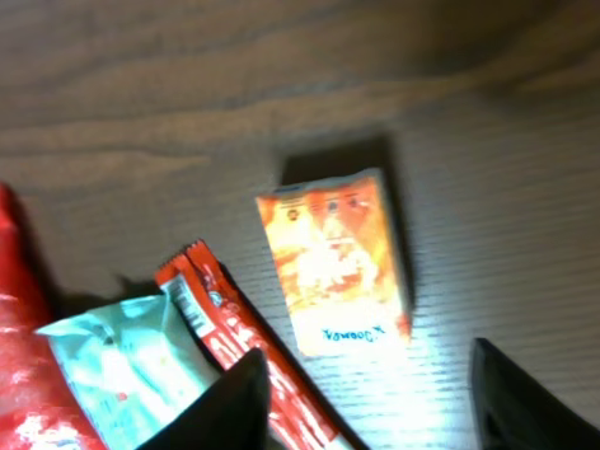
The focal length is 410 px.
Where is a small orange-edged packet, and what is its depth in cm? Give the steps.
Location: (326, 216)
Edge pixels: (318, 181), (354, 350)
Apparent size = sqrt((354 - 318)^2 + (350 - 181)^2) = 173 px
Actual size: about 7.1 cm
Depth = focal length * actual size / apparent size = 410 * 7.1 / 173 = 16.8 cm
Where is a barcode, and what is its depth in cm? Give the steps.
Location: (176, 287)
Edge pixels: (172, 281), (206, 333)
Apparent size = sqrt((206 - 172)^2 + (333 - 281)^2) = 62 px
Actual size: about 3.1 cm
Depth = focal length * actual size / apparent size = 410 * 3.1 / 62 = 20.5 cm
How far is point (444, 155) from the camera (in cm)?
17.6
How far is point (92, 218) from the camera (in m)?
0.211
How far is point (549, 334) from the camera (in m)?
0.189
